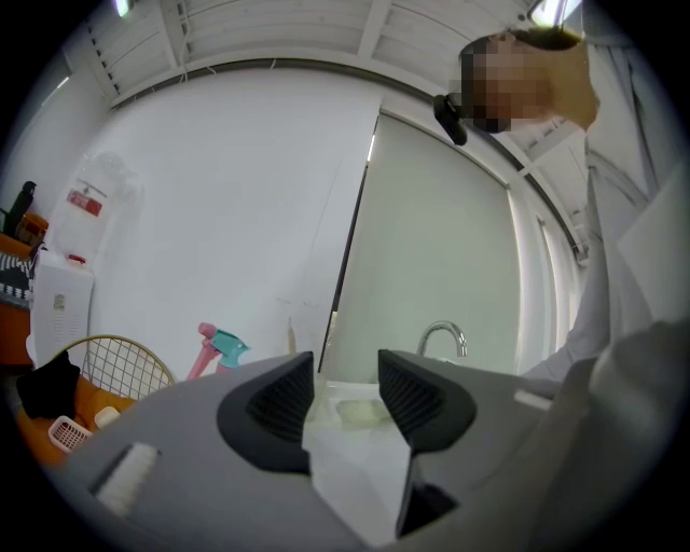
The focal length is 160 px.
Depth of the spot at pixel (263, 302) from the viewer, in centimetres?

40.6

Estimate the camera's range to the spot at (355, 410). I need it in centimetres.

32.7

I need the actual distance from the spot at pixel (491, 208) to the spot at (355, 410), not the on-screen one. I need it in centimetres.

162.5

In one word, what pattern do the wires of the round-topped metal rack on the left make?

Grid

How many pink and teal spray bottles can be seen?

Just one

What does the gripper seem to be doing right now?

Holding or reaching for a whitish item

